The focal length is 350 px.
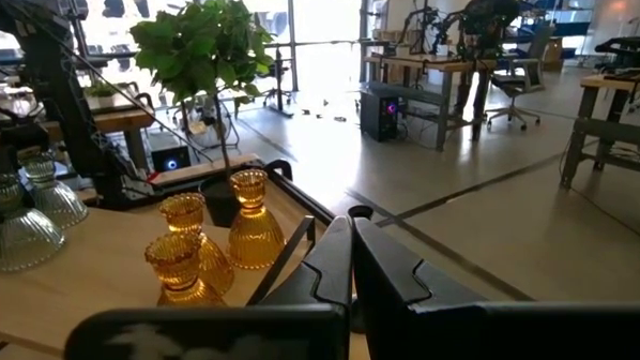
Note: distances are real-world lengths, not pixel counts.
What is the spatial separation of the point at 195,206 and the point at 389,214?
7.249 ft

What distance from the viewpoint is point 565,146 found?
354.3cm

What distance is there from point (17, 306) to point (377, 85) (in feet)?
12.812

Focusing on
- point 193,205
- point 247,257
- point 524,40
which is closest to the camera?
point 193,205

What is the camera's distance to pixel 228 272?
0.350 metres

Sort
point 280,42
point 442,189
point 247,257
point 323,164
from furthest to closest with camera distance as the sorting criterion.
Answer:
point 280,42, point 323,164, point 442,189, point 247,257

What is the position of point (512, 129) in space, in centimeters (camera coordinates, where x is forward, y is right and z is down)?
(411.2, 228.6, -60.5)

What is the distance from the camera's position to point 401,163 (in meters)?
3.254

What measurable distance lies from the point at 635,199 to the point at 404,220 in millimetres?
1758

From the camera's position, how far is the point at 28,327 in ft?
0.991

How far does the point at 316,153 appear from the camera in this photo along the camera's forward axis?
3.569 meters

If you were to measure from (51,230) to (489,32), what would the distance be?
3.861 meters

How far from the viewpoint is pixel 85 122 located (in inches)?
27.09

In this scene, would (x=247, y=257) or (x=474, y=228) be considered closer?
(x=247, y=257)

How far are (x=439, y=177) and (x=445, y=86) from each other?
3.139ft

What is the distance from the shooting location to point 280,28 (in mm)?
4848

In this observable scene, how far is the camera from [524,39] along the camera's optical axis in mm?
4223

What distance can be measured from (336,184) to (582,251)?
169.5 centimetres

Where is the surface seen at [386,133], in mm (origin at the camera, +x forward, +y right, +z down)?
(3833, 733, -510)

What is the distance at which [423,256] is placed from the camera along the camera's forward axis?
2002 mm

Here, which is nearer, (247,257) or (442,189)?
(247,257)

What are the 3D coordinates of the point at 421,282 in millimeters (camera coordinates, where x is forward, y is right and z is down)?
(67, 19, 20)

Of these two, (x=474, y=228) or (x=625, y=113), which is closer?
(x=474, y=228)
